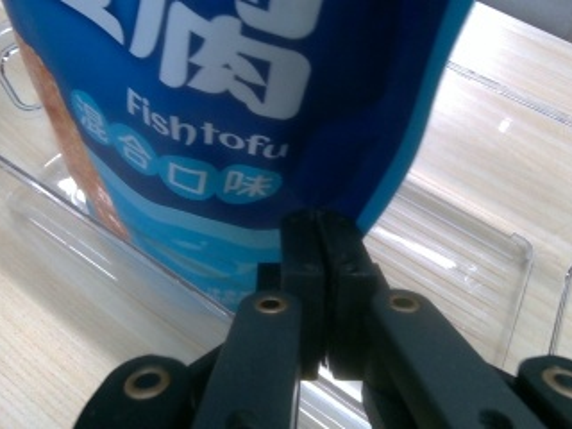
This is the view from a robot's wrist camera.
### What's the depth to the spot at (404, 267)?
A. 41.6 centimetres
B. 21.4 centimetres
B

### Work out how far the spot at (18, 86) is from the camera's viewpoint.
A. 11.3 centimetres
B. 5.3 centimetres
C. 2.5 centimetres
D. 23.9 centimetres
D

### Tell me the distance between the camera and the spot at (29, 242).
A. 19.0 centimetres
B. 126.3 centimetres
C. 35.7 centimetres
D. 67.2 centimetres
A

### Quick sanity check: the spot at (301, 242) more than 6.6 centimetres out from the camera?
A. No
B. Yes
B

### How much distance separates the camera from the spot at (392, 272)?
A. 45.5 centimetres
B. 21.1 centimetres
B

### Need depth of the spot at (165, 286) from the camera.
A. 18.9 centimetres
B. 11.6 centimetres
A

